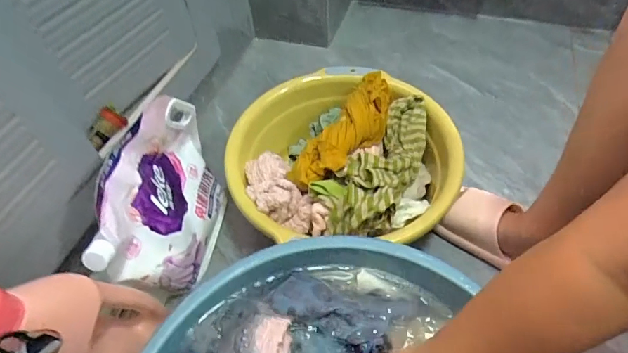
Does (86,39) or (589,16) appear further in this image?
(589,16)

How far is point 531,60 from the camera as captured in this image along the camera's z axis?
0.983 metres

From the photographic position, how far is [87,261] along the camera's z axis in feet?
1.494

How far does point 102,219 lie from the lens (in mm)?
477

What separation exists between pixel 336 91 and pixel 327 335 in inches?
17.93

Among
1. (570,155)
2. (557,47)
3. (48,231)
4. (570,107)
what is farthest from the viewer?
(557,47)

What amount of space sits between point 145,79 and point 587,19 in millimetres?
1142

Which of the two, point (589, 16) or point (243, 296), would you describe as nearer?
point (243, 296)

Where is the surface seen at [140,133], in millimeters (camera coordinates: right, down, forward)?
(-233, -57, 531)

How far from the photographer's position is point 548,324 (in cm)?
29.8

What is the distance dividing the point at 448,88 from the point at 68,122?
2.441ft

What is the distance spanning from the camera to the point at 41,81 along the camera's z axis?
524mm

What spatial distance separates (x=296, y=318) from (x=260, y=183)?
22.5cm

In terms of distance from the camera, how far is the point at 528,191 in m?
0.724

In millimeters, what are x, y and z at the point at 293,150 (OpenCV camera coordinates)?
(-37, -47, 710)

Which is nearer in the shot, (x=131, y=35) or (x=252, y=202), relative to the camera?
(x=252, y=202)

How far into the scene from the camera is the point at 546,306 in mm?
292

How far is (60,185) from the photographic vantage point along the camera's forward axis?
57.3 cm

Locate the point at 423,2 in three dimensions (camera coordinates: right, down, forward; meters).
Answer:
(0.318, -0.503, 1.141)

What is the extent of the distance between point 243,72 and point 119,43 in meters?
0.333

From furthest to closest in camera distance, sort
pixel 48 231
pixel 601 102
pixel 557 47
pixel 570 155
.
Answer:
pixel 557 47 → pixel 48 231 → pixel 570 155 → pixel 601 102

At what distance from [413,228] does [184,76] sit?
1.828ft

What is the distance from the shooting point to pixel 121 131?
25.81 inches
